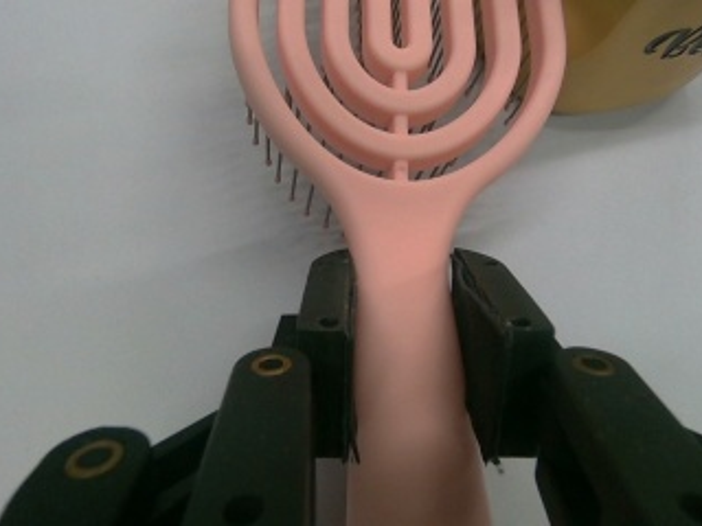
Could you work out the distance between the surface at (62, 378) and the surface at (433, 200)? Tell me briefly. That's roughly 3.6 inches.
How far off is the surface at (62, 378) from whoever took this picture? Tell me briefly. Looks like 4.2 inches.
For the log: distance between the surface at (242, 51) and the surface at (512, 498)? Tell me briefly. 4.2 inches or so.
